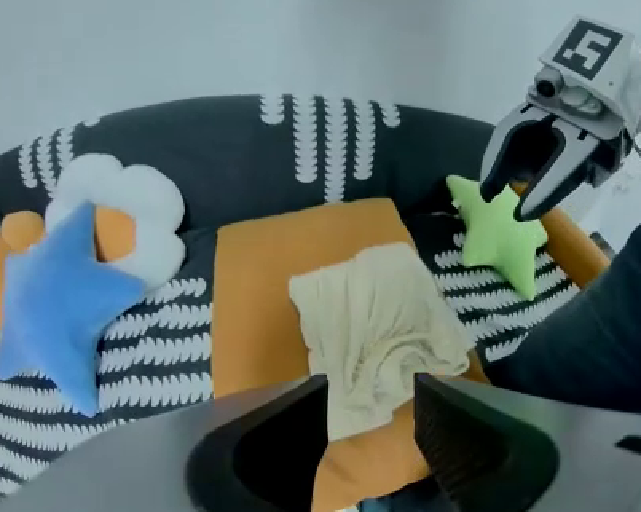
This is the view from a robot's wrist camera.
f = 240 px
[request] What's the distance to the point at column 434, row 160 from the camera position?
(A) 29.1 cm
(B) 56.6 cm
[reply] B
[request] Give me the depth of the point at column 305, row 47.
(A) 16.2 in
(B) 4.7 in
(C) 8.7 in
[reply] A
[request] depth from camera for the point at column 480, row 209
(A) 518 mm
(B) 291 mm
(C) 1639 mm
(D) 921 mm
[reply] A
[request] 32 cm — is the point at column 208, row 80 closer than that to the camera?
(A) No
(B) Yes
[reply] A
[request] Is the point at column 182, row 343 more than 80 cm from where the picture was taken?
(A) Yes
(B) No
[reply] B
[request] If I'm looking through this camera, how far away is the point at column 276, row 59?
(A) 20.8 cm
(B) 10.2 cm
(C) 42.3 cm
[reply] C
